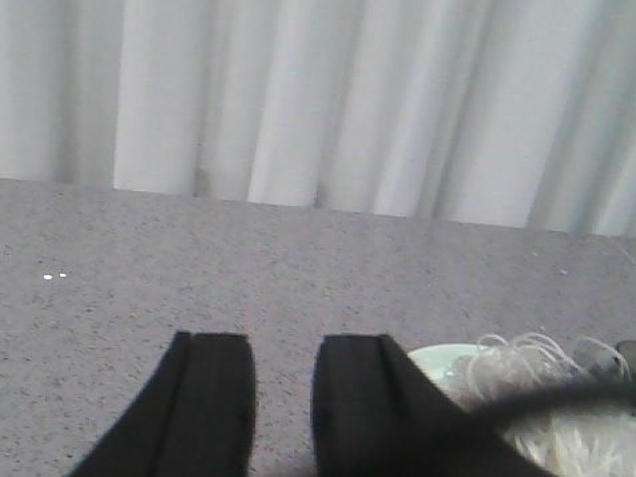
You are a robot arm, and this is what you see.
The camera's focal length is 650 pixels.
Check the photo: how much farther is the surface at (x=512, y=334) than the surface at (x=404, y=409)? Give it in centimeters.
It's 47.2 cm farther away.
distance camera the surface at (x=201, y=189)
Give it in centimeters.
The camera is 74.7 cm from the surface at (x=201, y=189).
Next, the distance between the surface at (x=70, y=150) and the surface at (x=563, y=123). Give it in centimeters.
About 54.6 cm.
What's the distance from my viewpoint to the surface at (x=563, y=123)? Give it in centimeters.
Estimated at 73.6 cm.
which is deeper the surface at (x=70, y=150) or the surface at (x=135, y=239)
The surface at (x=70, y=150) is the more distant one.
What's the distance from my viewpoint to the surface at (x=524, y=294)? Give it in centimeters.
I'd estimate 62.8 cm.
